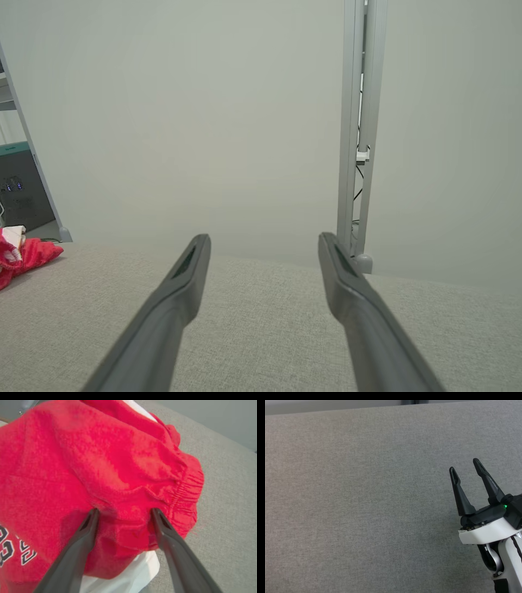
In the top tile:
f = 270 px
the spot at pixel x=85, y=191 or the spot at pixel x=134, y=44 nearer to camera The spot at pixel x=134, y=44.
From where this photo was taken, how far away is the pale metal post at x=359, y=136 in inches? It's about 22.4in away.
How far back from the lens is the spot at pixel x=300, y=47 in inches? I'd say 21.1in.
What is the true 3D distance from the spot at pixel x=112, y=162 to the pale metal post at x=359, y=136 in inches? Straight line: 26.8in.
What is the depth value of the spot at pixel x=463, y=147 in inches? 19.8in.
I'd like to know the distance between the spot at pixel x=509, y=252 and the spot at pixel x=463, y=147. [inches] Somewhere around 9.5in.
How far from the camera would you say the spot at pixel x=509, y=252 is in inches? Maybe 21.0in.
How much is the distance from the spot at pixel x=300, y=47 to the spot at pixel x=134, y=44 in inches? 15.7in
